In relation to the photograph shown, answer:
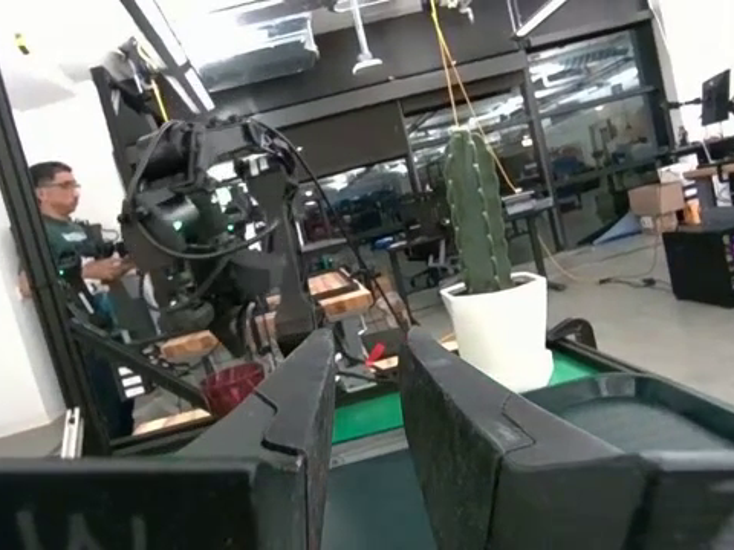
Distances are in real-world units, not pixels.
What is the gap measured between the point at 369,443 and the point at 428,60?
15.410 ft

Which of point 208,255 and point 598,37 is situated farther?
point 598,37

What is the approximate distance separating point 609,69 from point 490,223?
17.015 feet

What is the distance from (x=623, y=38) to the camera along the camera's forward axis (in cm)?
495.2

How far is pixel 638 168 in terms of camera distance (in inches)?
198.70

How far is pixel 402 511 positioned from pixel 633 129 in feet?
17.977

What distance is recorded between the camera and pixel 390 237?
15.520 ft

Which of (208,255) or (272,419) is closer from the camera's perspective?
(272,419)

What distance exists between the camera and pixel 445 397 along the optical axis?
0.074 m

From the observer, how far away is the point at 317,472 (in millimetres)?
80

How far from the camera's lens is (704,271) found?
3488 millimetres

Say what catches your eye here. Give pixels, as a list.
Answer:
- person (74, 252)

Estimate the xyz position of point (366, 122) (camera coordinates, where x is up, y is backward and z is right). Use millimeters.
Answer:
(1416, -4645, -18)

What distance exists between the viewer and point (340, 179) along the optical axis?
4.648 m

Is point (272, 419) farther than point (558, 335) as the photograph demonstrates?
No

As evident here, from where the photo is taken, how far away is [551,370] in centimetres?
70.0

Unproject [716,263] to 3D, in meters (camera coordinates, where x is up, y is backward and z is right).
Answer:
(0.075, -3.402, 2.270)

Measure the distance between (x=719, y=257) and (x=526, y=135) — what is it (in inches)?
83.15
